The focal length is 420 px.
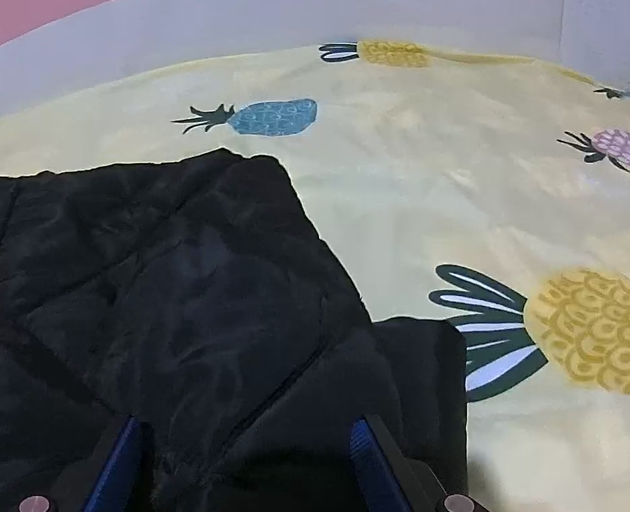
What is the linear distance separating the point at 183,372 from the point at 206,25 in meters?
0.65

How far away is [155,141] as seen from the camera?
44.7 cm

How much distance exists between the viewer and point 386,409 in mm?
123

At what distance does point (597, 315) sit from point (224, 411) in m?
0.24

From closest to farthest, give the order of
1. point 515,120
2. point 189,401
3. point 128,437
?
point 128,437
point 189,401
point 515,120

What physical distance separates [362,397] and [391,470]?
39 mm

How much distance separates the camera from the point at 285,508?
3.80 inches

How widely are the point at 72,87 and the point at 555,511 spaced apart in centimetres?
82.8

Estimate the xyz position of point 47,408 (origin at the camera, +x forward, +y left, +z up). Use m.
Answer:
(0.110, 0.087, -0.048)

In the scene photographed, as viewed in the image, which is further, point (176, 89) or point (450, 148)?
point (176, 89)

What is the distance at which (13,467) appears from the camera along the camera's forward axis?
9.3 centimetres

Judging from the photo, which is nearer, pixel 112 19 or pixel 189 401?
pixel 189 401

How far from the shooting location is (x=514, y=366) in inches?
7.73

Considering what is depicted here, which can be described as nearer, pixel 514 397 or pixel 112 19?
pixel 514 397

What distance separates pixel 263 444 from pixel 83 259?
110 millimetres

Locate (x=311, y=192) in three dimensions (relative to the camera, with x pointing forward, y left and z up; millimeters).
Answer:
(337, 2, 51)

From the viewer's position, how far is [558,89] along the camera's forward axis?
1.958ft

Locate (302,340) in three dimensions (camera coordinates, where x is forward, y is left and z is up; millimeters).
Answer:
(133, 4, -27)

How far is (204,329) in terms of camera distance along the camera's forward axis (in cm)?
13.4

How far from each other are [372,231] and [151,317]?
0.19m

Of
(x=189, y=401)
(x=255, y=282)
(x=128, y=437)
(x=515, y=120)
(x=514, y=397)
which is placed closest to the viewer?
(x=128, y=437)

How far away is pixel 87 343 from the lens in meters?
0.13

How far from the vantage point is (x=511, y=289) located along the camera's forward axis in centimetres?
24.5
